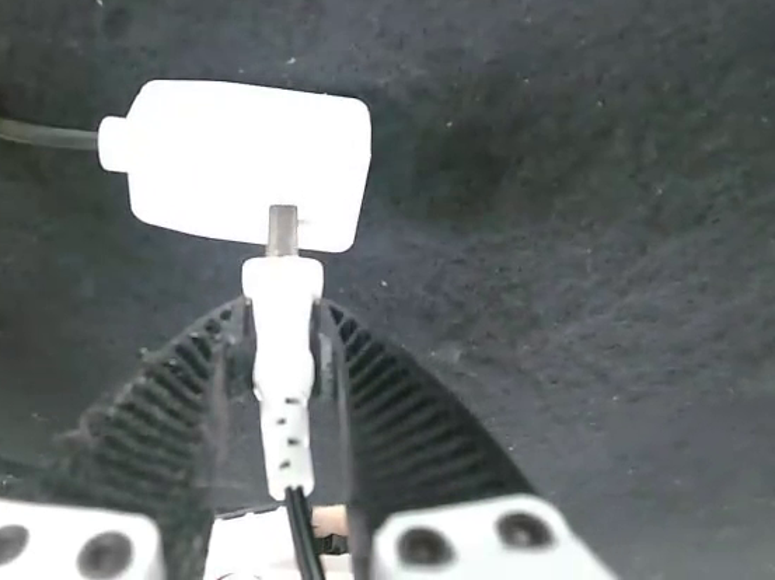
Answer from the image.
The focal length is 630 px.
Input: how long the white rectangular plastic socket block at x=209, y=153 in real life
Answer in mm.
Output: 57 mm
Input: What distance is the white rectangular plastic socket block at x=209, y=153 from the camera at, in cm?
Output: 13.3 cm
